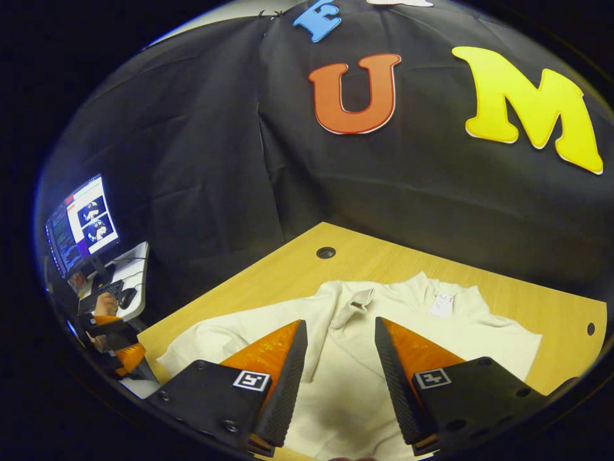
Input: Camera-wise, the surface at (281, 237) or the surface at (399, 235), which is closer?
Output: the surface at (399, 235)
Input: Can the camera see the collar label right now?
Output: yes
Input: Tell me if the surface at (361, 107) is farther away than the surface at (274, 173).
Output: no
